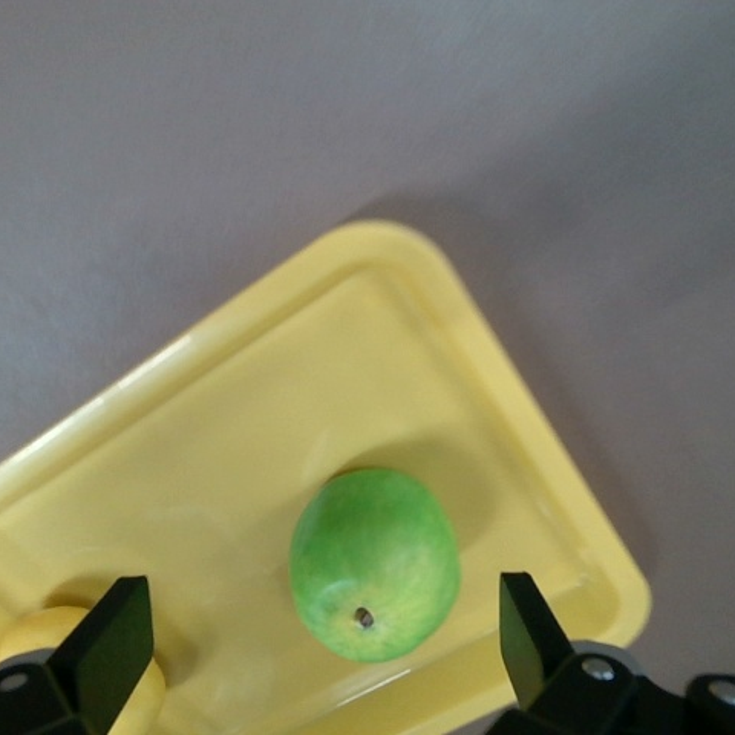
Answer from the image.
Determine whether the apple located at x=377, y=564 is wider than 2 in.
Yes.
